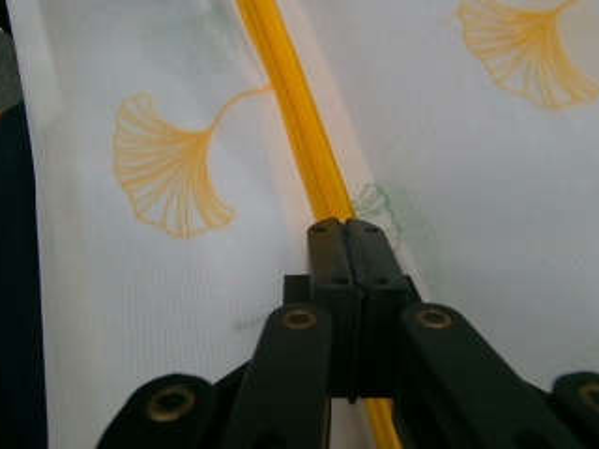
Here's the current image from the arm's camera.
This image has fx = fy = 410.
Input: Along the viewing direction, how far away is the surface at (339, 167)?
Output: 4.8 in
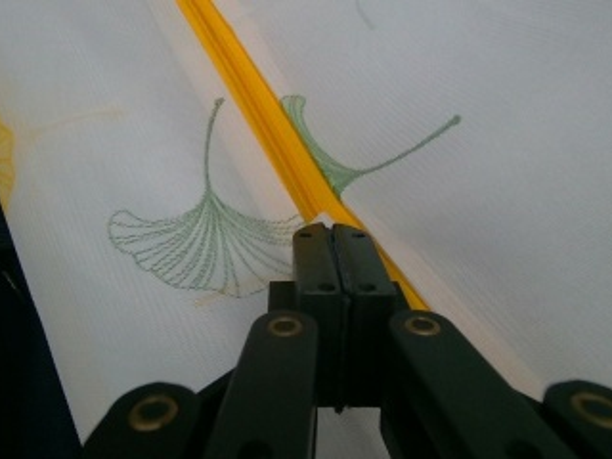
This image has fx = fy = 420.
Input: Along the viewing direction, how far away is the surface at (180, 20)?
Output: 5.8 in
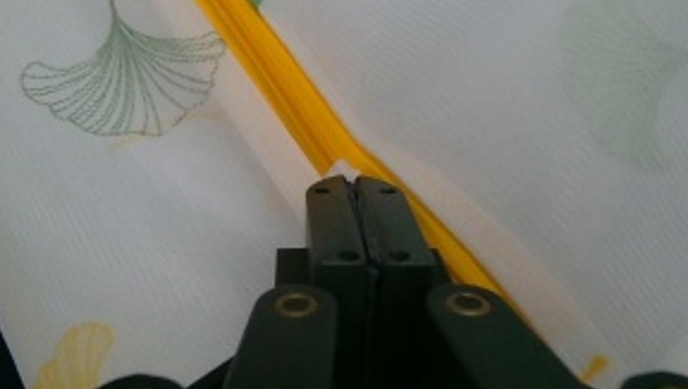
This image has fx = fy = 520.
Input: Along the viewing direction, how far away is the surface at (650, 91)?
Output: 5.1 in
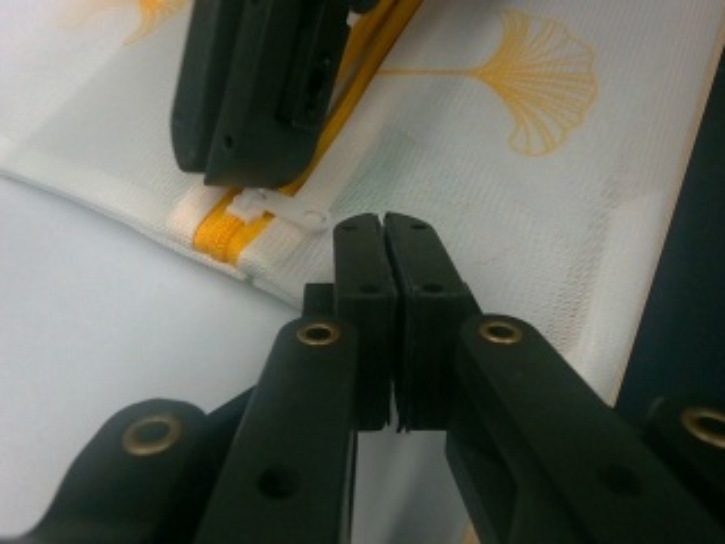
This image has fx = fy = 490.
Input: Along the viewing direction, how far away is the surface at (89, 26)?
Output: 6.0 in
